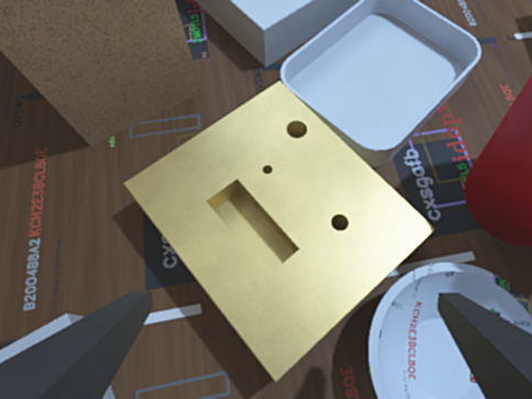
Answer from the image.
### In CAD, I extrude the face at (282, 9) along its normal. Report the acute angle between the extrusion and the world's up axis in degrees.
About 1 degree.

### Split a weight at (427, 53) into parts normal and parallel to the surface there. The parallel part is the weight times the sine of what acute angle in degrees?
About 0 degrees.

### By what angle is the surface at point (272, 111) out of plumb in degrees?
About 90 degrees.

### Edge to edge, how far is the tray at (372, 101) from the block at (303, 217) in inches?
About 0.2 inches.

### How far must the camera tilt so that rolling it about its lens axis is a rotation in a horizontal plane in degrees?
About 23 degrees.

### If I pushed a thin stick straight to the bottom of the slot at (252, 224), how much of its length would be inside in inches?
About 0.6 inches.

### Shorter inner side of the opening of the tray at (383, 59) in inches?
About 3.4 inches.

